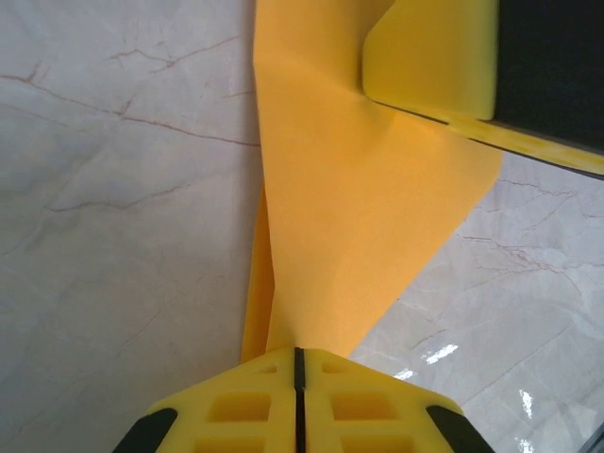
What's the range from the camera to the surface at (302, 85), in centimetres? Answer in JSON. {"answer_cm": 8.8}
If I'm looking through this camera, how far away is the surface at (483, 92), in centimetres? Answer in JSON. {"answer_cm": 6.3}
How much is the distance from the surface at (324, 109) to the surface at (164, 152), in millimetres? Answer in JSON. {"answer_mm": 40}
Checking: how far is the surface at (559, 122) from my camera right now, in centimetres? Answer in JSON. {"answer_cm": 5.8}
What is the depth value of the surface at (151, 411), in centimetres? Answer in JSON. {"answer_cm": 6.2}
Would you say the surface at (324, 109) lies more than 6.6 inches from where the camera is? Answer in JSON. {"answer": false}
